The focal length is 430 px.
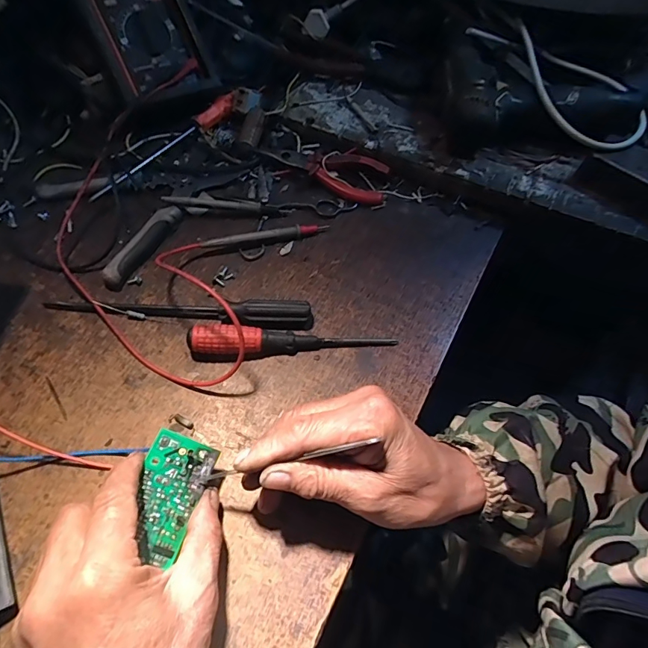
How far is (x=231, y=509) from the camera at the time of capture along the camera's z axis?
0.973 feet

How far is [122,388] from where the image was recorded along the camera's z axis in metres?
0.338

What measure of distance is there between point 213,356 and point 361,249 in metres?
0.180

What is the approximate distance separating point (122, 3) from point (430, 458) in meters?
0.546

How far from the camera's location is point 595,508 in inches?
12.61

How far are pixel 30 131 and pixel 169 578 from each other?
498mm

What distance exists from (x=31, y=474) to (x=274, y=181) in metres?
0.346

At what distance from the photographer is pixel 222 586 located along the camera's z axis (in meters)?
0.273

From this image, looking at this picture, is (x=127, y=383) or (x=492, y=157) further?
(x=492, y=157)

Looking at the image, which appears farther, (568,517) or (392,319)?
(392,319)

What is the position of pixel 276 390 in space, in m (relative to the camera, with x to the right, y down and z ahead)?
(-0.038, 0.053, 0.345)

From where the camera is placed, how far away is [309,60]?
552 mm

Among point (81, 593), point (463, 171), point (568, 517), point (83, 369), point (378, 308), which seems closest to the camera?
point (81, 593)

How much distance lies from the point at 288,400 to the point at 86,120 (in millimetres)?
420

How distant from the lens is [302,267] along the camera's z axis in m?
0.415

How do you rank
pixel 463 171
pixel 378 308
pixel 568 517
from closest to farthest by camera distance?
1. pixel 568 517
2. pixel 378 308
3. pixel 463 171

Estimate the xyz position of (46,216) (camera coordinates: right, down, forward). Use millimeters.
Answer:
(-272, -105, 425)

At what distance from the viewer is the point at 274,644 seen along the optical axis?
0.258m

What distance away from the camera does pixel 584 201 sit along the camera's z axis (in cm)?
43.6

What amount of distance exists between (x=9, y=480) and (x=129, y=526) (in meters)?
0.131

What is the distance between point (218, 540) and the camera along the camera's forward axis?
0.262 m

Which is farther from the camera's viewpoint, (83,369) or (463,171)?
(463,171)

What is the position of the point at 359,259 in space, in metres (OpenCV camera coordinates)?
(0.035, -0.063, 0.424)
